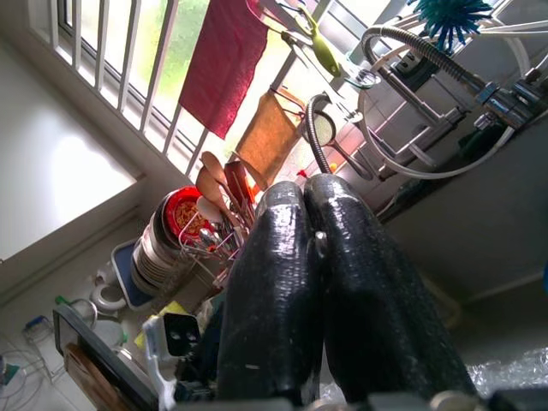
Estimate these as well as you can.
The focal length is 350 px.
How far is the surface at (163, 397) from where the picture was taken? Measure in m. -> 0.235 metres
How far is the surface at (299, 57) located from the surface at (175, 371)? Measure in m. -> 0.530 metres
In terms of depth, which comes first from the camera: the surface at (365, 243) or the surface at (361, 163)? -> the surface at (365, 243)
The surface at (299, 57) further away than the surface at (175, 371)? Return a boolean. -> true
